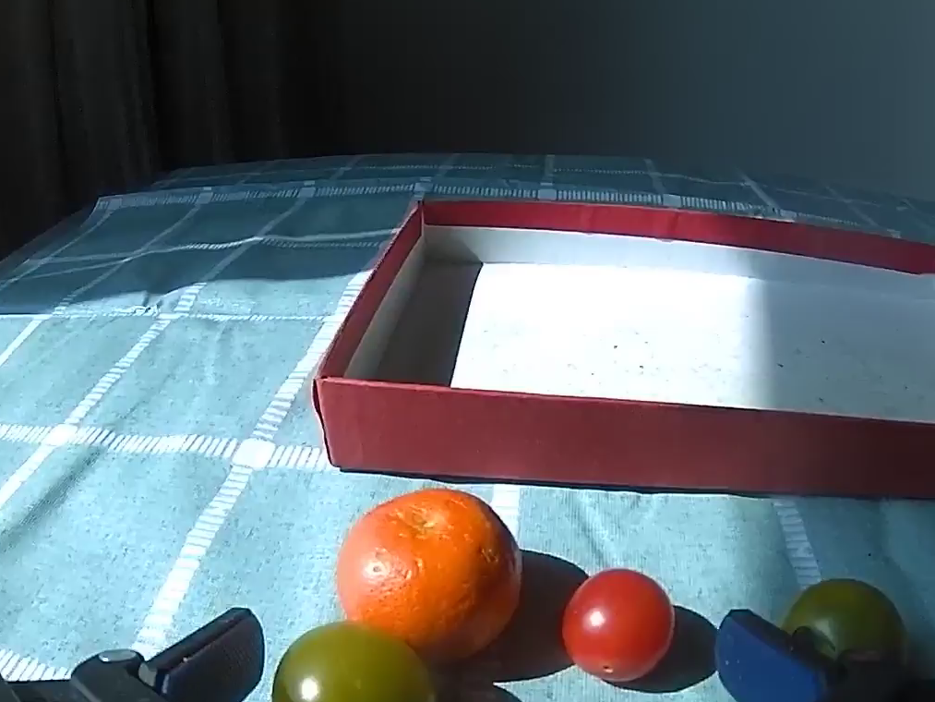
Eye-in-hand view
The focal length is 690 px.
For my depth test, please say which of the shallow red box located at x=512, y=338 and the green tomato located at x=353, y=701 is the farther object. The shallow red box.
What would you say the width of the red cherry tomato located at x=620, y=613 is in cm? 2.5cm.
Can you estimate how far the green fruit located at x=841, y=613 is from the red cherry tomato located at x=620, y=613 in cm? 5.1cm.
